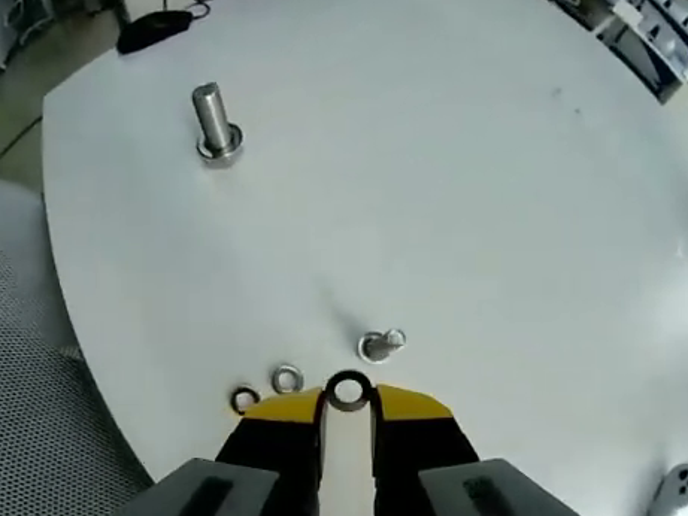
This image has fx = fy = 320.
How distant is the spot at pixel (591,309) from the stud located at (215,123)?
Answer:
approximately 33.4 centimeters
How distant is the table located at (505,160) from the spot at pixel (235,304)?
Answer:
approximately 25.6 centimeters
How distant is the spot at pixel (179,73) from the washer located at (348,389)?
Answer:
approximately 33.6 centimeters
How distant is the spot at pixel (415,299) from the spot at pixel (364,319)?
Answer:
approximately 3.6 centimeters
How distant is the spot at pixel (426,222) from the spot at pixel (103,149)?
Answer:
approximately 29.5 centimeters
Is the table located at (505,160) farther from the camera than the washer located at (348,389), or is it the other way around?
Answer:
the table
